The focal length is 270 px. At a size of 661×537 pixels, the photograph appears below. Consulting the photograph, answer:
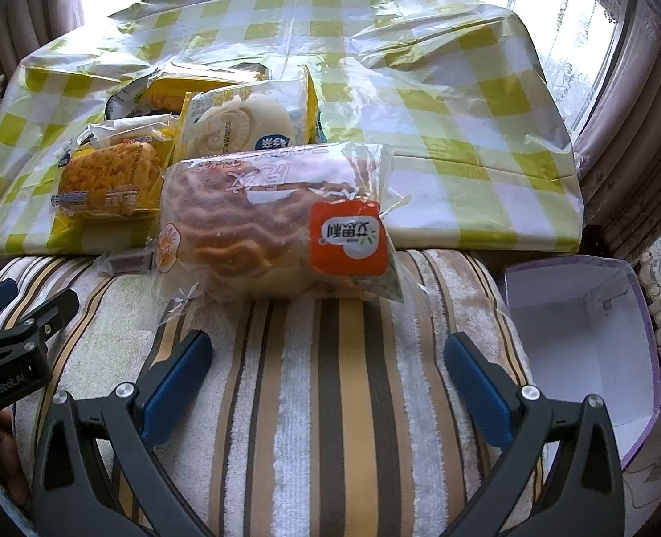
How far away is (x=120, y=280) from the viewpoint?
13.1 cm

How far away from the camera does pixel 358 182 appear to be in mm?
96

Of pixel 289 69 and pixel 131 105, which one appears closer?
pixel 131 105

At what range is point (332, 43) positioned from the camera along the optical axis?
12.87 inches

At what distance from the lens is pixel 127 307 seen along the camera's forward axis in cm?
11.5

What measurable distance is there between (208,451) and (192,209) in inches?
3.70

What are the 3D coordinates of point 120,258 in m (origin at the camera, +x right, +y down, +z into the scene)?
(-0.137, -0.005, 0.141)

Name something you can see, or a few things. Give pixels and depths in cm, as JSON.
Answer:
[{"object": "white round bun pack", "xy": [239, 120], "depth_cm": 12.9}, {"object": "striped cushion", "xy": [324, 401], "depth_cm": 8.9}, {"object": "orange label", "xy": [348, 258], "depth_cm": 9.4}]

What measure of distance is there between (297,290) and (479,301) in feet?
0.31

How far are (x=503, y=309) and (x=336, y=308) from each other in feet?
0.34

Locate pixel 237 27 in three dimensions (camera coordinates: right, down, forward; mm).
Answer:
(-168, -431, 328)

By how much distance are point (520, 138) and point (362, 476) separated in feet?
1.14

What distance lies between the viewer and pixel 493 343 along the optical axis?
11.0 cm

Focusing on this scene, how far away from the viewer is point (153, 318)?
0.11m

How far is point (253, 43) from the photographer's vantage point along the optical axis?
32.2 centimetres

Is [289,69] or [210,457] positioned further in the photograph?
[289,69]

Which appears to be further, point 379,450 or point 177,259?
point 177,259

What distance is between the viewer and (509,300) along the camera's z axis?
19.9 cm
